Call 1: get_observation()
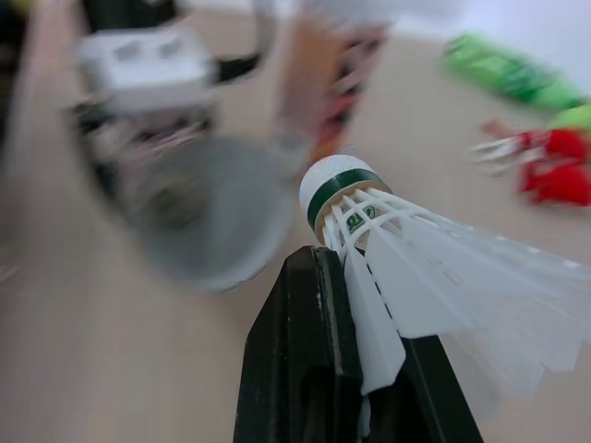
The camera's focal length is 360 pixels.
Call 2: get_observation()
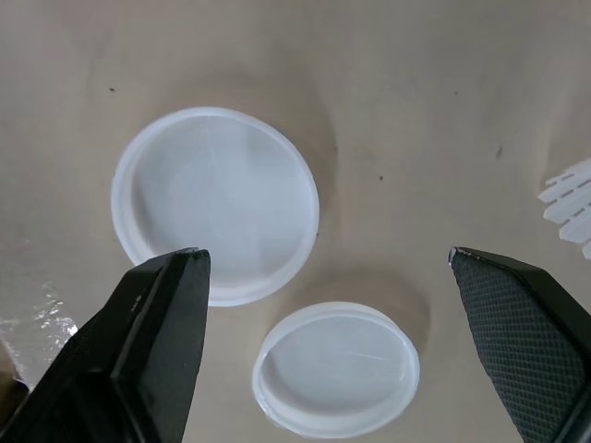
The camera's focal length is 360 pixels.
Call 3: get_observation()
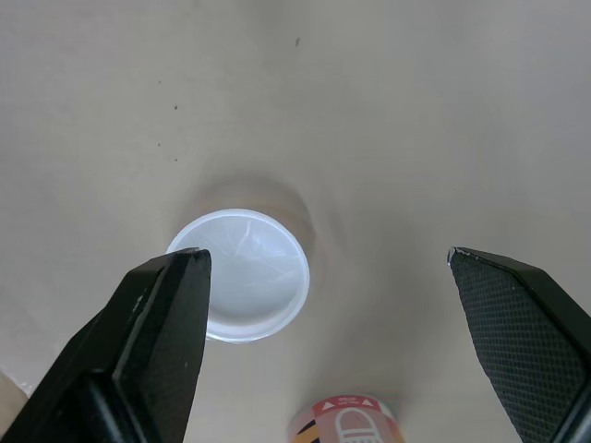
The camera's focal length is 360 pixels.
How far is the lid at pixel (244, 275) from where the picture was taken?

Estimated at 143 mm.

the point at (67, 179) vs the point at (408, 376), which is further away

I'd go with the point at (408, 376).

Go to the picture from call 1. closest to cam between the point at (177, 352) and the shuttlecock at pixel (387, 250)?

the shuttlecock at pixel (387, 250)

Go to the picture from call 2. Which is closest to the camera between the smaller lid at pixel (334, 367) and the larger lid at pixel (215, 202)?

The larger lid is nearer.

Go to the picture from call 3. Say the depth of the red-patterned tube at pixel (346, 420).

It's about 164 mm away.

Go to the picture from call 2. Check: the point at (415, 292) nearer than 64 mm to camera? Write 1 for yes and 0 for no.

0

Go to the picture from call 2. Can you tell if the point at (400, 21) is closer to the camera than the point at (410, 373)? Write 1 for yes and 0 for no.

1

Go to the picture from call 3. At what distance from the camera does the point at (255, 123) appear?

Depth: 133 mm.

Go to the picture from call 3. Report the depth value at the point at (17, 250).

It's about 138 mm away.

